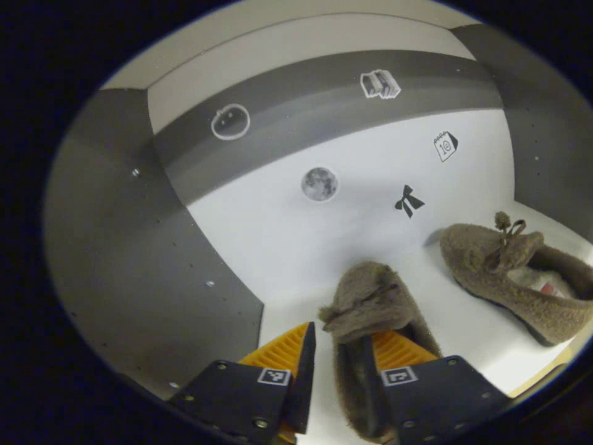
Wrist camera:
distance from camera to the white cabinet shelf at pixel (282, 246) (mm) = 253
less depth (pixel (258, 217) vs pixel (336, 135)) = pixel (336, 135)
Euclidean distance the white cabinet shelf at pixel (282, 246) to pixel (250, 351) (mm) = 161
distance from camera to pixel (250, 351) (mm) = 187
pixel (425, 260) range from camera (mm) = 224
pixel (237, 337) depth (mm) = 186
